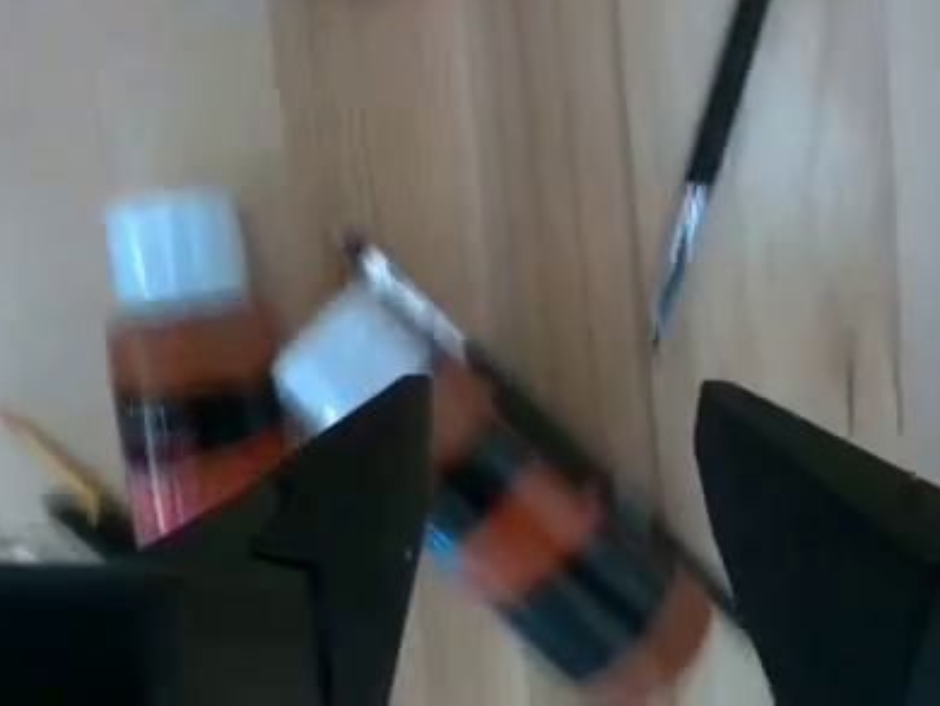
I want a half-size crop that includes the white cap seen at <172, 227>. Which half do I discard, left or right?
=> Right
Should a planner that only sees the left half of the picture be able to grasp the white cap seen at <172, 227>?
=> Yes
